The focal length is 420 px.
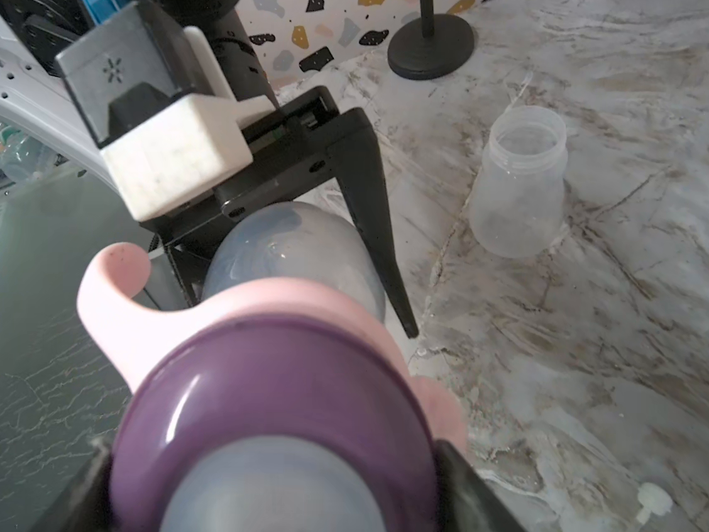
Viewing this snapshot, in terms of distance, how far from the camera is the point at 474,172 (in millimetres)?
513

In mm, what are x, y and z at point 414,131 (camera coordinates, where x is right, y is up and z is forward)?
(72, 163, 554)

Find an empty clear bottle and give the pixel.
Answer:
(521, 184)

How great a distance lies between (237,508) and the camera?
6.9 cm

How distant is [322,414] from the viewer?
0.249 feet

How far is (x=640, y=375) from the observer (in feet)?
1.31

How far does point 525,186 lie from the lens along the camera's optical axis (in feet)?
1.21

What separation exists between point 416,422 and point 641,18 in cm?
65.5

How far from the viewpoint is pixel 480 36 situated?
1.980ft

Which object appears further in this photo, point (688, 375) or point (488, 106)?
point (488, 106)

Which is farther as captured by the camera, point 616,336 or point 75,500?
point 616,336

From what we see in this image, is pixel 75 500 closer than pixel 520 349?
Yes

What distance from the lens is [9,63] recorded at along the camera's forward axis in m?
0.31

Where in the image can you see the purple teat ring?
(269, 392)

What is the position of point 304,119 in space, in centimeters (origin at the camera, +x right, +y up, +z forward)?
(-2.2, 5.8, 17.4)

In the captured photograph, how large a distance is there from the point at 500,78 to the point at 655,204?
22.0 cm

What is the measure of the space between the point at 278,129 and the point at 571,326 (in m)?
0.35

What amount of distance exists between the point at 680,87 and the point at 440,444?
1.851 feet

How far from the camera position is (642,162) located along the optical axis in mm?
480
